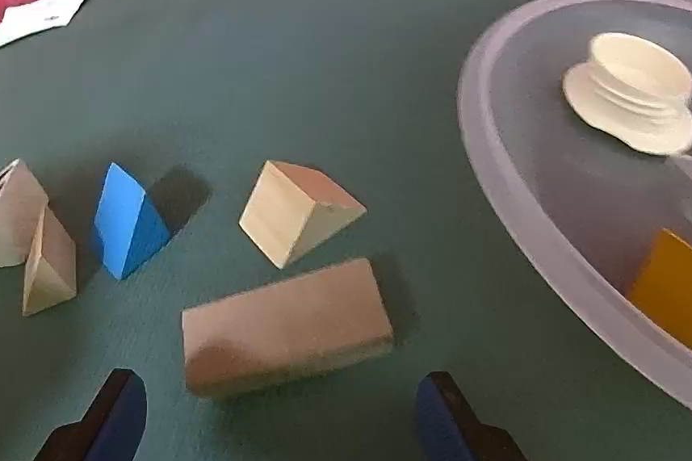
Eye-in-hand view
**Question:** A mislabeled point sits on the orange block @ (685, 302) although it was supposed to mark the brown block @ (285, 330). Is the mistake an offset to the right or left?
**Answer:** Right.

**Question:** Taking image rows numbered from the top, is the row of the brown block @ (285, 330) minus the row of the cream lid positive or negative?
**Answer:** Positive.

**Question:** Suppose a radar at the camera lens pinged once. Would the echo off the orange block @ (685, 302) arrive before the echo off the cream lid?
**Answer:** Yes.

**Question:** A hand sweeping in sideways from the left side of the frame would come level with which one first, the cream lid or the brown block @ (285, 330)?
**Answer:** The brown block.

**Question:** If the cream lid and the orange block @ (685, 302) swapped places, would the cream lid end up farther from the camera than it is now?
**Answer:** No.

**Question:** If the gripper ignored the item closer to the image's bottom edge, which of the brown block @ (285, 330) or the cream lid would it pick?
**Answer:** The cream lid.

